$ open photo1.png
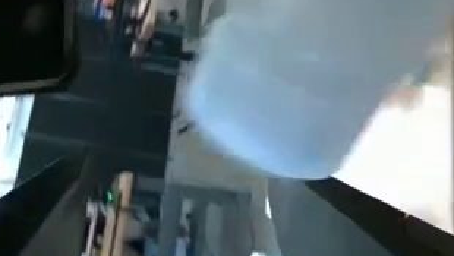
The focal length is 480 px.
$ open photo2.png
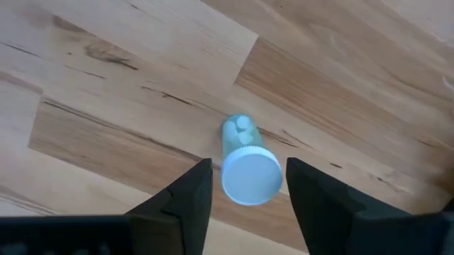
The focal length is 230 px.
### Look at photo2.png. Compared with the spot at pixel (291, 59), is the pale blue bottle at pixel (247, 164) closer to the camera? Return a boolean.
true

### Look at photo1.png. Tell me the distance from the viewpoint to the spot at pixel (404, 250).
7.0 cm

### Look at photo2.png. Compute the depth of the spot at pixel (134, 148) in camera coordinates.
15.7 cm

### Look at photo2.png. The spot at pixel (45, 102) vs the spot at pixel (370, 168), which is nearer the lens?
the spot at pixel (45, 102)

